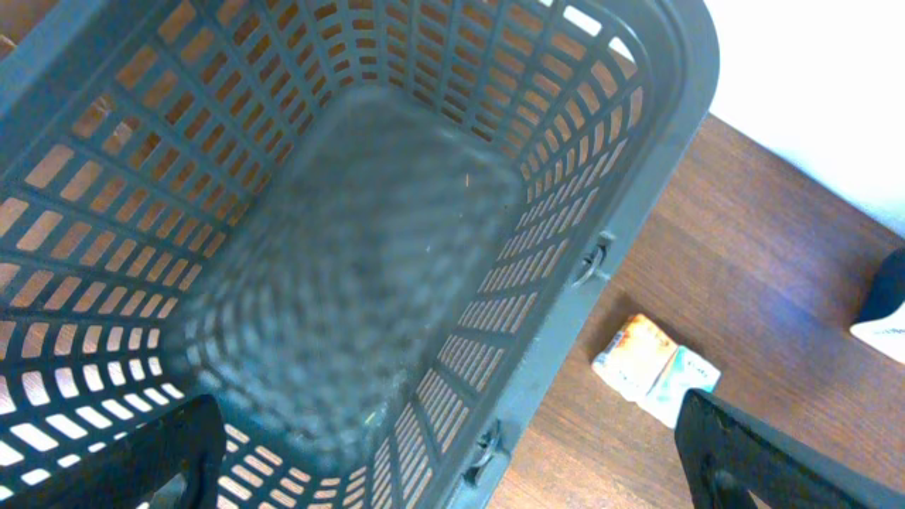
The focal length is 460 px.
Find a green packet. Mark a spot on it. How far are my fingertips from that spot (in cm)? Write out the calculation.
Where the fingertips would meet: at (450, 418), depth ≈ 9.5 cm
Green packet: at (689, 373), depth ≈ 47.0 cm
Ahead = object depth − fingertip depth = 47.0 − 9.5 = 37.5 cm
Right of the fingertips ≈ 24.2 cm
Down from the fingertips ≈ 8.8 cm
Total distance = √(ahead² + right² + down²) = √(37.5² + 24.2² + 8.8²) = 45.5 cm
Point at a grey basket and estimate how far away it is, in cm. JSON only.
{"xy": [331, 190], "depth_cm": 48.0}
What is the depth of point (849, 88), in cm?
44.1
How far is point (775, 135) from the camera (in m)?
0.535
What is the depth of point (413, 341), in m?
0.458
